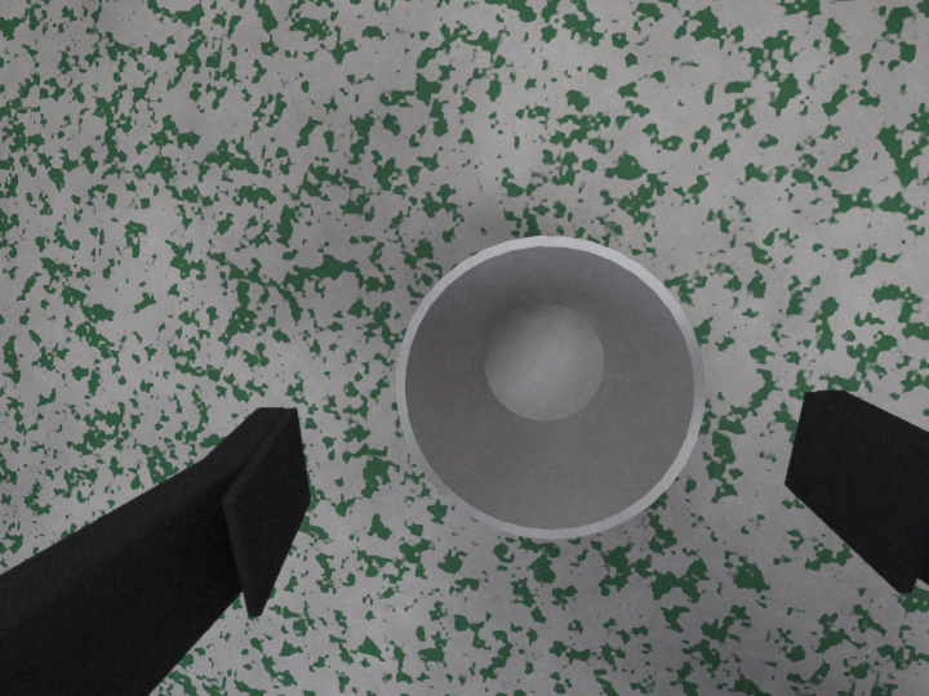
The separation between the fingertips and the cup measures 146 millimeters.
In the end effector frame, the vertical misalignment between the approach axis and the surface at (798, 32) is 109 millimeters up.
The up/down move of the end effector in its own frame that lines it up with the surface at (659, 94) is 85 millimeters up.
